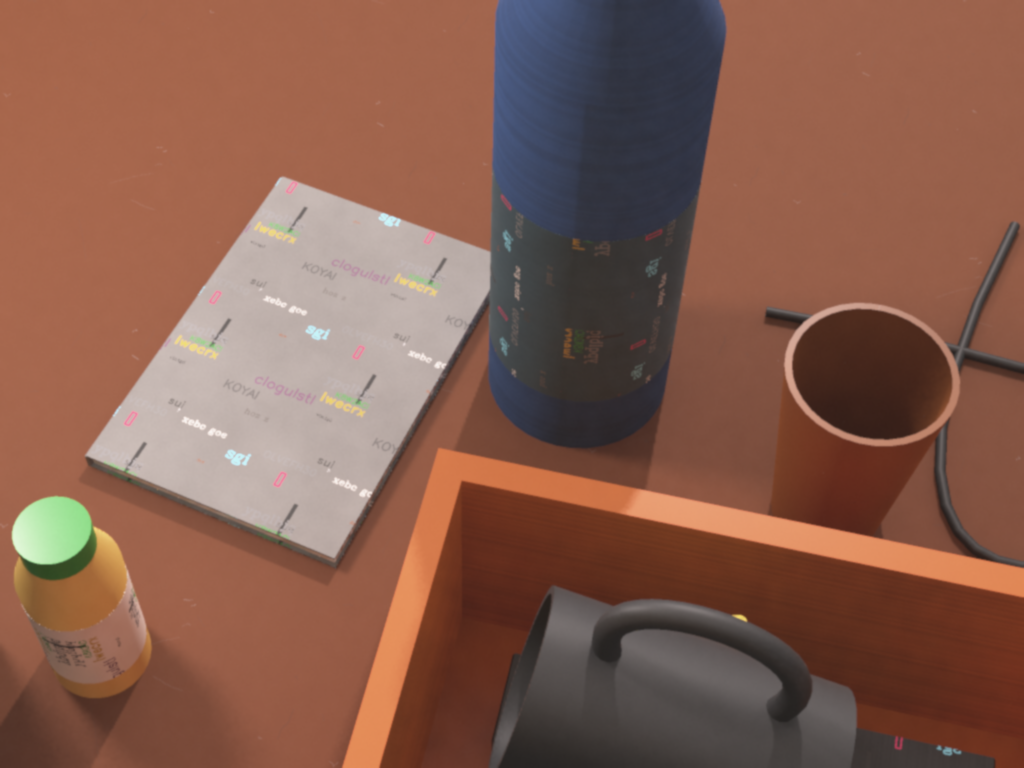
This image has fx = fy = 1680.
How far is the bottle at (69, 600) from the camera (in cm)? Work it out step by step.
Actual size ~ 4.2 cm
Endpoints: (29, 619), (127, 574)
Size in the image = sqrt((127 - 29)**2 + (619 - 574)**2) = 108 px
Depth = focal length * actual size / size in the image = 1680 * 4.2 / 108 = 65.3 cm
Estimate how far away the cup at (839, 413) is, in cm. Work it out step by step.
Actual size ~ 6.5 cm
Endpoints: (781, 401), (937, 433)
Size in the image = sqrt((937 - 781)**2 + (433 - 401)**2) = 159 px
Depth = focal length * actual size / size in the image = 1680 * 6.5 / 159 = 68.7 cm
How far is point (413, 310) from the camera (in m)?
0.838
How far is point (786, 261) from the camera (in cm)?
87.4
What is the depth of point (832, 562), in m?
0.641
